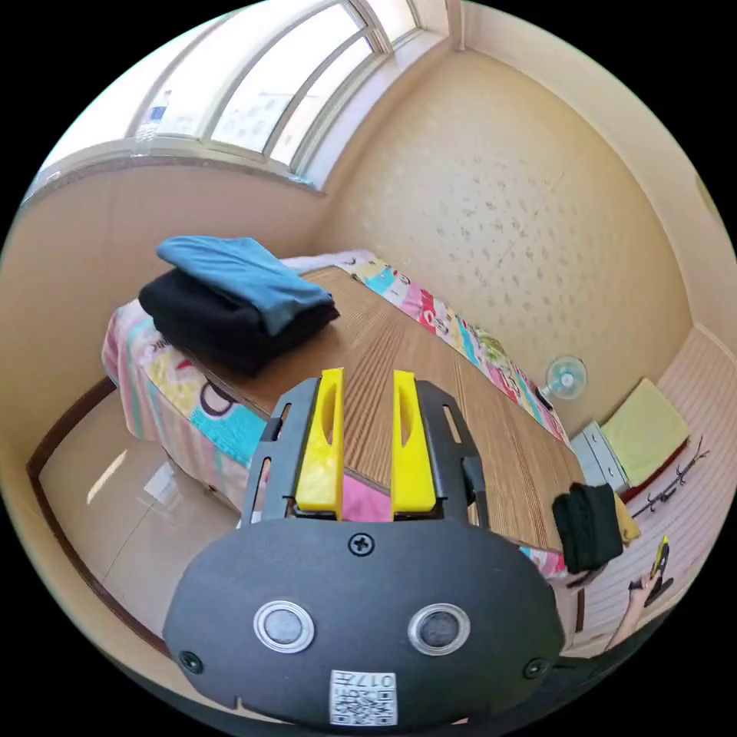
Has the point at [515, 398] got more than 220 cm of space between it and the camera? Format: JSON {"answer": false}
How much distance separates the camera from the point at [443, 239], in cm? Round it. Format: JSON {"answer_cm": 126}
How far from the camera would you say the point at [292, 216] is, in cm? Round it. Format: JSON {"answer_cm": 107}
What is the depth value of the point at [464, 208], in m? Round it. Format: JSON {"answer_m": 1.11}
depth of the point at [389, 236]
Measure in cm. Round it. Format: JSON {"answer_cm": 135}
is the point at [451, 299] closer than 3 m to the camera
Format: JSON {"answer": true}
